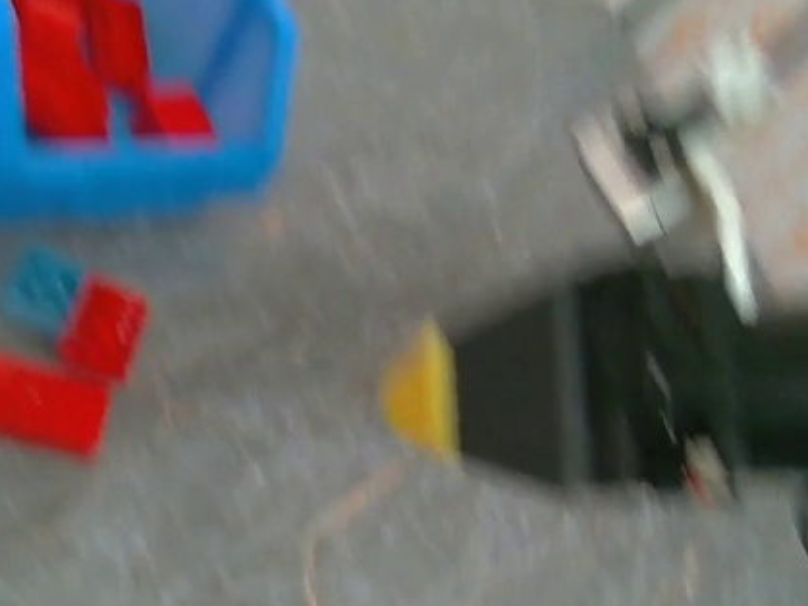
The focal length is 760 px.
1. Which side edge, left or right, would the small teal lego @ 43,286 leave the frame through if it took the longest horizontal path out? Answer in JSON.
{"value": "right"}
2. If this photo were rotated 90 degrees counterclockwise, would the small teal lego @ 43,286 end up nearer the bottom or top? Answer in JSON.
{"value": "bottom"}
